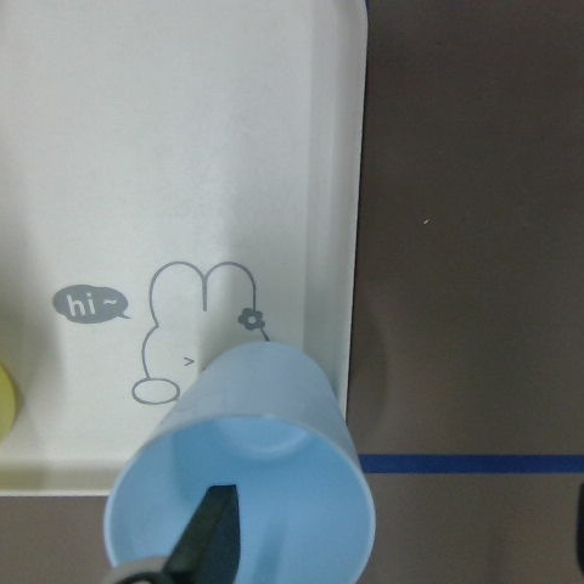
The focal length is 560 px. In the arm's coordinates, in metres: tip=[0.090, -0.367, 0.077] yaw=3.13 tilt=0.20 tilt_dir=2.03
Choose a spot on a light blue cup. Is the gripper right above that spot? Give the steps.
Light blue cup: at (258, 450)
Where the gripper would land: (382, 376)
Offset right in the picture ≈ -0.053 m
Offset up in the picture ≈ -0.027 m
Picture right, in the arm's axes = (cos(yaw), sin(yaw)) = (cos(3.13), sin(3.13)) = (-1.000, 0.012)
Picture up, in the arm's axes = (-sin(yaw), cos(yaw)) = (-0.012, -1.000)
Move = offset right × picture right + offset up × picture up = -0.053 × (-1.000, 0.012) + (-0.027) × (-0.012, -1.000) = (0.053, 0.026) m
Target = tip + move = (0.090, -0.367) + (0.053, 0.026) = (0.143, -0.341) m
Length of the move = √(0.053² + 0.026²) = 0.059 m
Lined up (within 0.02 m)? 0.059 ≥ 0.02, so no
